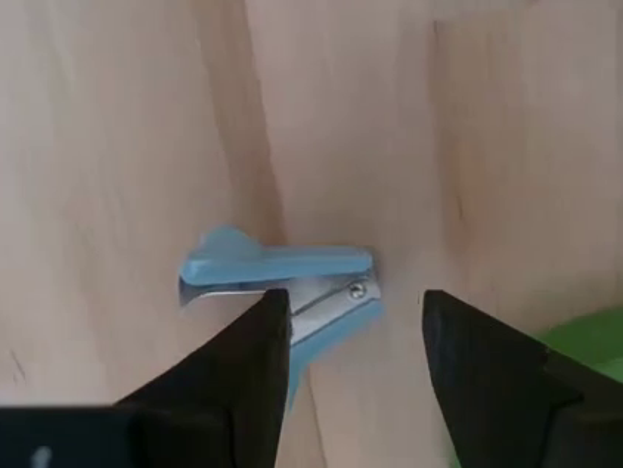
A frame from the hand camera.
Measured sideways from the fingers, the position of the blue staple remover seen at (281, 275) is 20 mm left.
In the gripper's forward direction, the gap from the tips to the blue staple remover seen at (281, 275) measures 21 mm.
